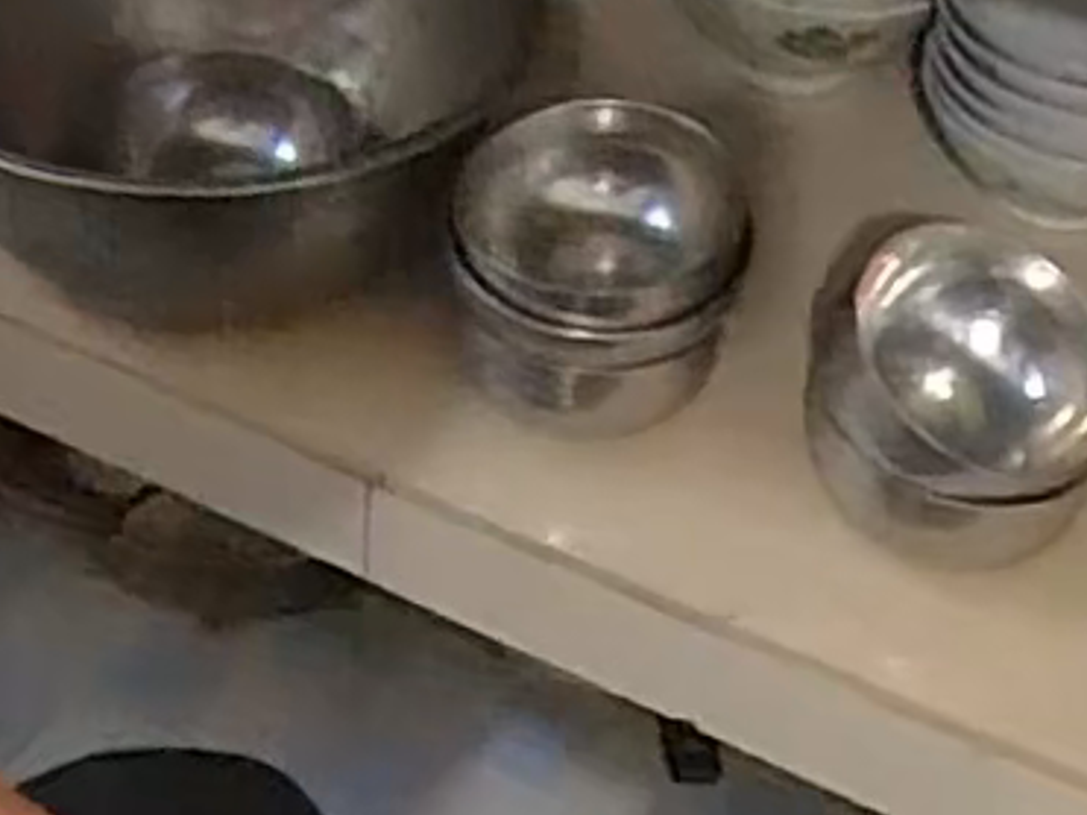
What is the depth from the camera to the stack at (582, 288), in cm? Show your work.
Opposite edges: (599, 96), (599, 437)
Actual size across the line of sight ≈ 13.9 cm
Apparent size = 437 − 96 = 341 px
Focal length ≈ 1740 px
Depth = focal length × actual size / apparent size = 1740 × 13.9 / 341 = 70.9 cm
